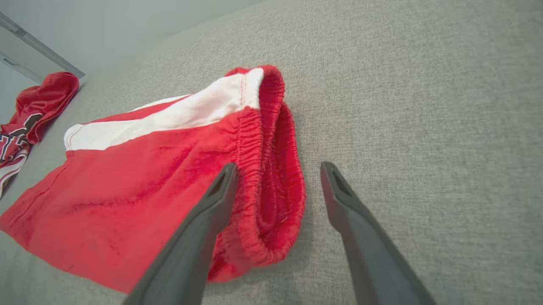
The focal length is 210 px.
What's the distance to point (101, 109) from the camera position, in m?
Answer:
Estimated at 0.281 metres.
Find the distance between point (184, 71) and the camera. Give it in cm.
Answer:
About 23.7 centimetres.
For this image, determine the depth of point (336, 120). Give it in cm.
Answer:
Looks like 13.4 centimetres.
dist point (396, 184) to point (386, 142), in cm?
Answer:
Best guess: 2.4 centimetres.
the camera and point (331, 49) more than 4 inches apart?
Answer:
yep
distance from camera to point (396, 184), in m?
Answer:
Roughly 0.107 metres.
